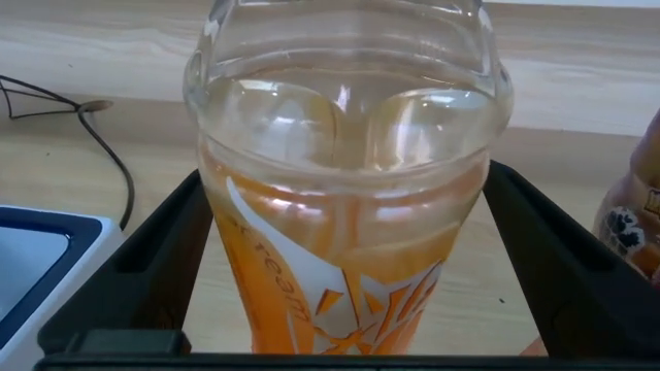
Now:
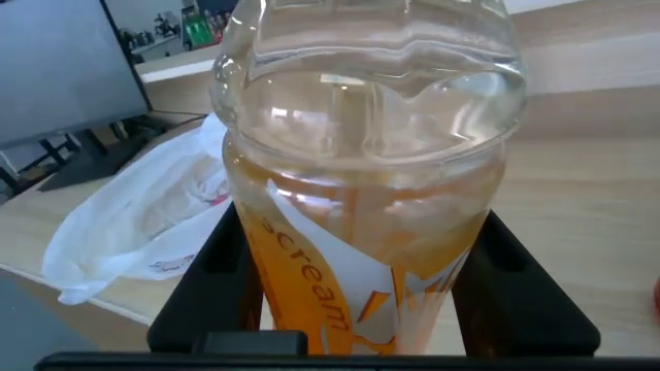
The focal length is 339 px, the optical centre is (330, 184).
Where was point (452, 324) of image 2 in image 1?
out of view
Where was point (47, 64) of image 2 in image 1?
out of view
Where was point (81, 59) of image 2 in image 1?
out of view
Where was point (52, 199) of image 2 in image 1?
out of view
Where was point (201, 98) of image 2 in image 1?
out of view
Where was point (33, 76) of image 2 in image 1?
out of view
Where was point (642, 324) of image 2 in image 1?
out of view
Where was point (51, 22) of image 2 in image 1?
out of view
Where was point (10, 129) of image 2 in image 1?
out of view
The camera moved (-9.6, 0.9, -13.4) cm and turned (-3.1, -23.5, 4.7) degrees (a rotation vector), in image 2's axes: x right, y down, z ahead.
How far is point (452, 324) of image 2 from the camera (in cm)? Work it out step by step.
Match in image 1: out of view, so can't triangulate
Depth by eye ≈ 26.4 cm
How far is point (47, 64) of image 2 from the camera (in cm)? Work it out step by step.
Match in image 1: out of view, so can't triangulate
Depth by eye ≈ 71.9 cm
